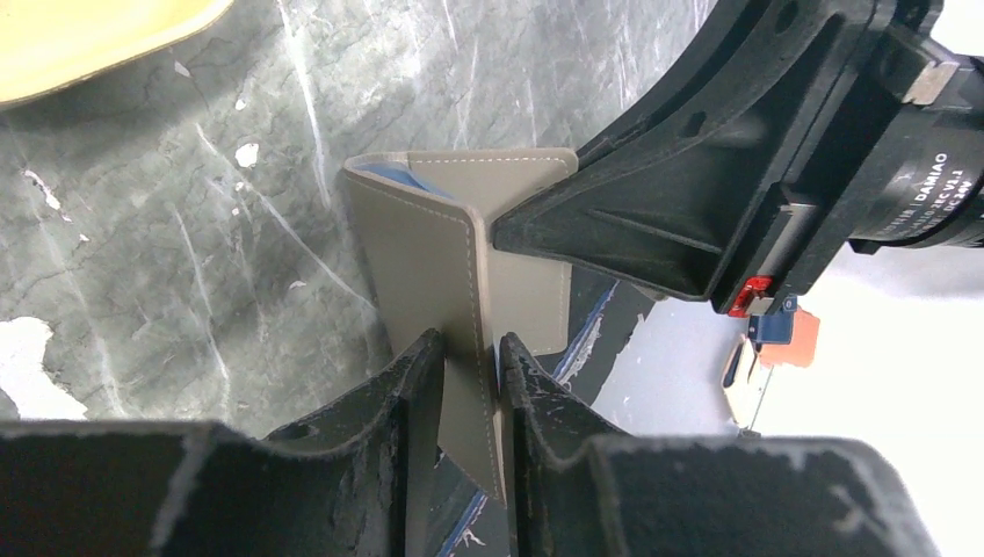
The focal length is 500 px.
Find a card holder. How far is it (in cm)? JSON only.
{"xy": [465, 289], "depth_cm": 13.4}
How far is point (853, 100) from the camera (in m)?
0.126
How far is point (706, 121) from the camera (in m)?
0.140
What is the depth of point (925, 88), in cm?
10.7
